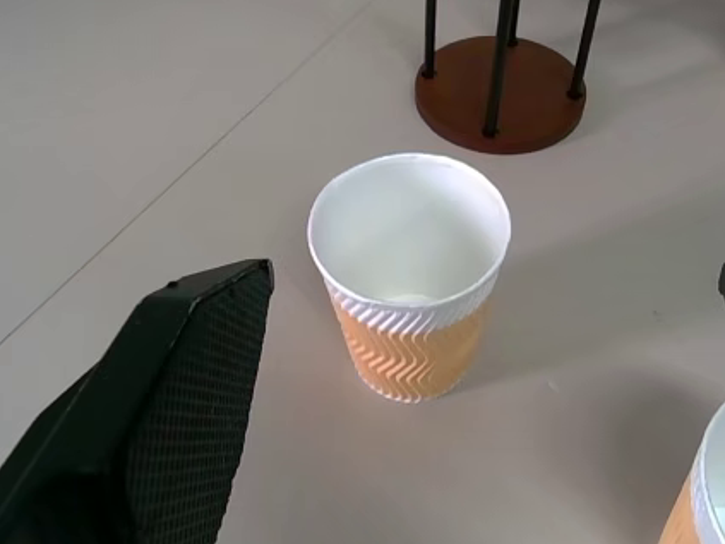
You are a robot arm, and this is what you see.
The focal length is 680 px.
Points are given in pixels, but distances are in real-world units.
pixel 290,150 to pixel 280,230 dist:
59 mm
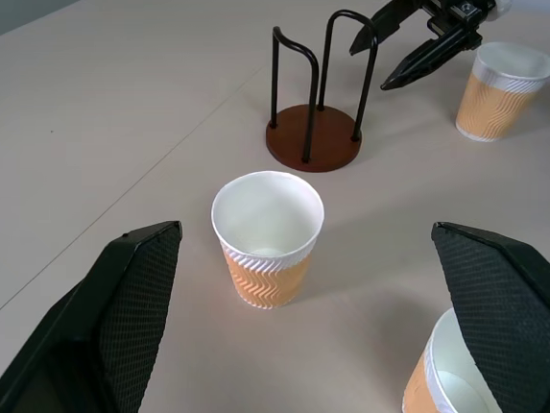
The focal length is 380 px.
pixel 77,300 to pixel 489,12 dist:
369 mm
